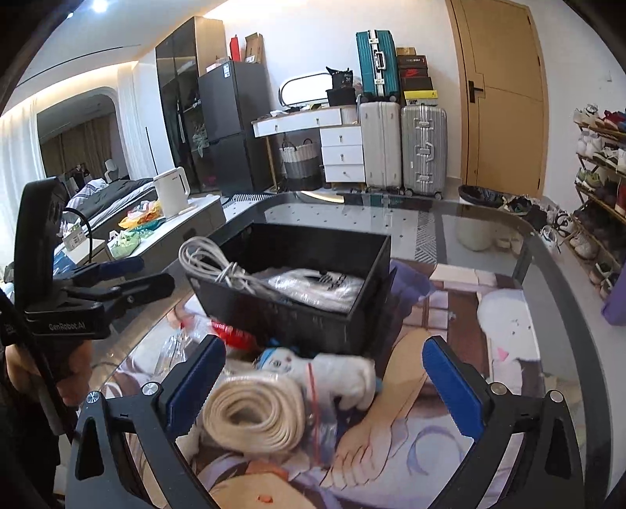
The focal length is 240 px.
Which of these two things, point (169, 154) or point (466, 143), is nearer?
point (466, 143)

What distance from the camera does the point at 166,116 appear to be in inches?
80.00

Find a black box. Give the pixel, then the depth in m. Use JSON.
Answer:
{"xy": [313, 321], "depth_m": 0.161}

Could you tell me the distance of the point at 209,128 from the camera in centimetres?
196.9

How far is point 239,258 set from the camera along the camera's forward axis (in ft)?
0.919

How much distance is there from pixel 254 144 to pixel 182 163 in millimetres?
1204

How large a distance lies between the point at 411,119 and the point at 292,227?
5.475 feet

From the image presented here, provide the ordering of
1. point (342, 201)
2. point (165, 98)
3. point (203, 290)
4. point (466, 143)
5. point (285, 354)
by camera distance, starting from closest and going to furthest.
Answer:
1. point (285, 354)
2. point (203, 290)
3. point (342, 201)
4. point (466, 143)
5. point (165, 98)

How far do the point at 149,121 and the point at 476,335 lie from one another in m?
3.758

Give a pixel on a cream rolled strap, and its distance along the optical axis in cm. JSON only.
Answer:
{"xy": [254, 415], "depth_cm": 14.1}

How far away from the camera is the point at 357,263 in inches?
10.17

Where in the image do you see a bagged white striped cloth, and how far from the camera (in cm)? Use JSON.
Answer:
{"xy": [313, 286], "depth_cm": 23.9}

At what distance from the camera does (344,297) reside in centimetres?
21.3

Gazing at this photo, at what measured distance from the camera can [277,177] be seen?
7.678 ft

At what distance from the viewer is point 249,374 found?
149 mm

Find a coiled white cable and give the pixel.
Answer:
(211, 258)

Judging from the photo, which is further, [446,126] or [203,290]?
[446,126]

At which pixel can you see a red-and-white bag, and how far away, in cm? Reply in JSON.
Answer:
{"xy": [230, 335], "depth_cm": 17.7}

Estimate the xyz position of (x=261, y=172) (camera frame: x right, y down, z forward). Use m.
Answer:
(-0.631, -0.995, 2.216)

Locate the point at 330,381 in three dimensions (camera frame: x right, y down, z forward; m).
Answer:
(0.004, 0.075, 0.150)

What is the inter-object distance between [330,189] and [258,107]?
1.159 meters

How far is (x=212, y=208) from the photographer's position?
105.5 centimetres

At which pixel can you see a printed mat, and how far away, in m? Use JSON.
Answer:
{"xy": [469, 352], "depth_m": 0.187}
